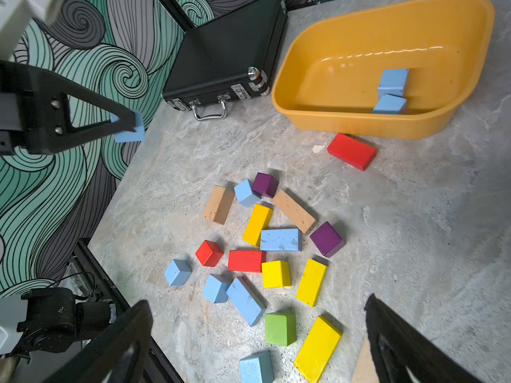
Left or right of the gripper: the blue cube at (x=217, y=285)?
Left

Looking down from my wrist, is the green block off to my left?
Nope

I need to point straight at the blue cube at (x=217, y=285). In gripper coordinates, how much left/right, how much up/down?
Left by 5.6 cm; down by 17.6 cm

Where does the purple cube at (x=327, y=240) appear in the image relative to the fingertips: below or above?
Above

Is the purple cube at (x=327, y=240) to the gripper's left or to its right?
Right

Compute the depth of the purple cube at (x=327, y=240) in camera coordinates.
Around 26.8 cm

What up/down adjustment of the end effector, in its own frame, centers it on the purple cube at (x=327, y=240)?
Down by 8.4 cm

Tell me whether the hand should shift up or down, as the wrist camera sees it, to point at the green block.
Down

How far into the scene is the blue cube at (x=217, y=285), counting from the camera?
Around 32.3 cm

